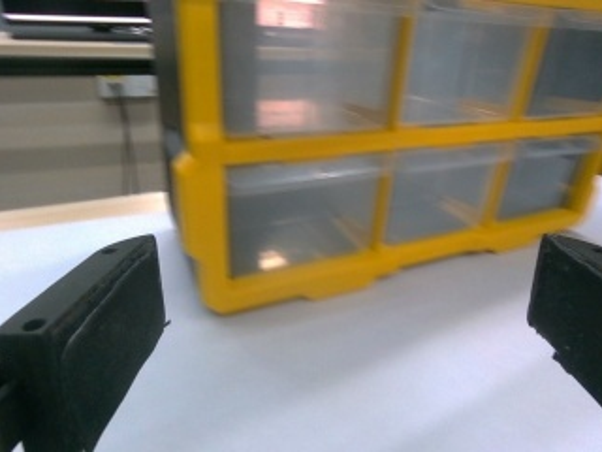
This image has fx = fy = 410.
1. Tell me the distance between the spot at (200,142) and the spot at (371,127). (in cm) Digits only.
11.5
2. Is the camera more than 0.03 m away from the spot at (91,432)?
yes
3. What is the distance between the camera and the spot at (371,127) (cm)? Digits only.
26.8
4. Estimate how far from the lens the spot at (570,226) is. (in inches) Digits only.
16.9
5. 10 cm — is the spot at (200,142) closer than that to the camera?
no
